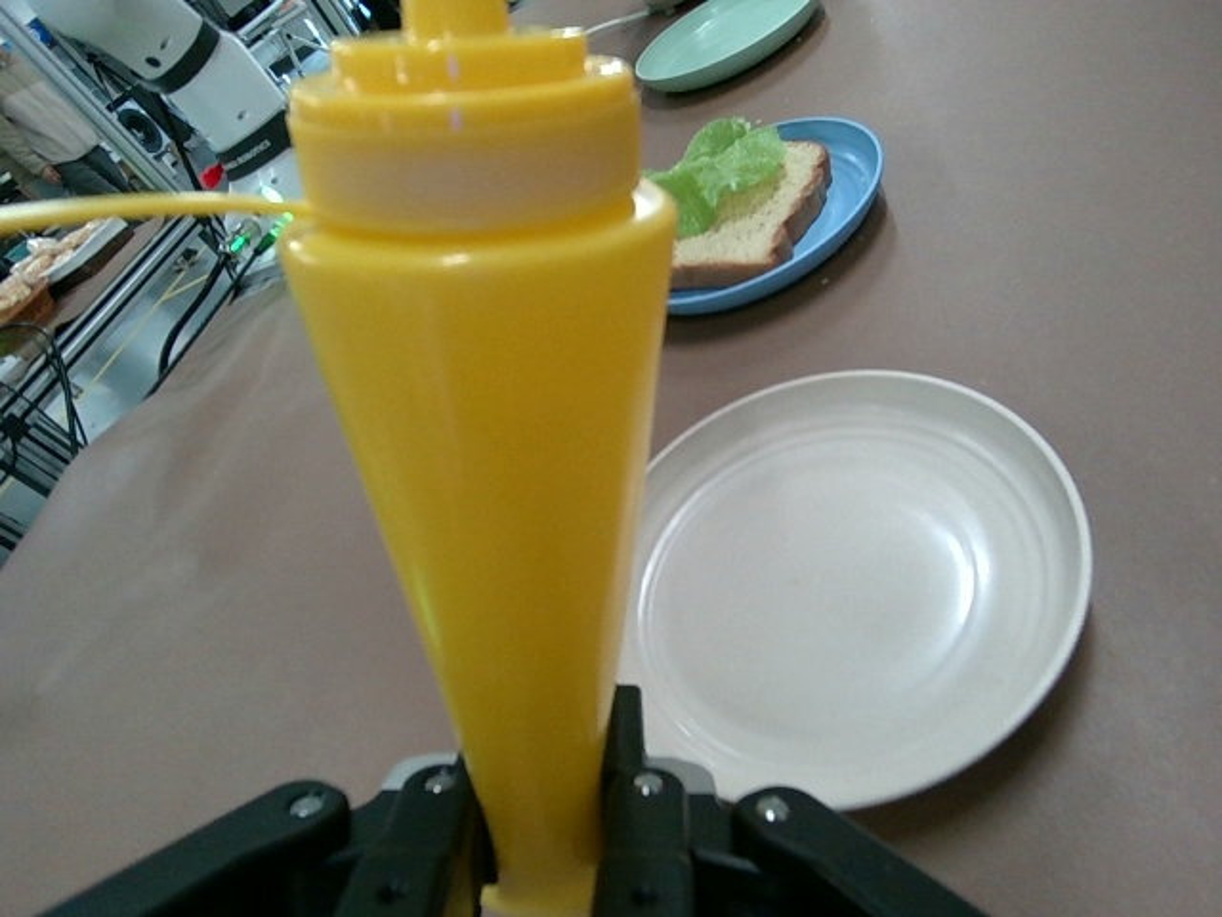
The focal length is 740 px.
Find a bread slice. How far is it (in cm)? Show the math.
Pixel: (760, 220)
Edges: (691, 288), (829, 161)
Size in pixels = √((829 − 691)² + (288 − 161)²) = 188 px
Actual size ≈ 12.5 cm
Distance from the camera = focal length × actual size / size in pixels = 740 × 12.5 / 188 = 49.2 cm
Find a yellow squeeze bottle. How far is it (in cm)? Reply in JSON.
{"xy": [478, 256], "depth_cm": 6.5}
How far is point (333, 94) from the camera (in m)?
0.065
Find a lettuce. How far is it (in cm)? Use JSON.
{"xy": [732, 153], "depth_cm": 50.4}
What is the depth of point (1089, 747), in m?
0.230
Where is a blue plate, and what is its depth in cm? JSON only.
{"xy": [850, 142], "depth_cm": 49.1}
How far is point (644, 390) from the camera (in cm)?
8.2
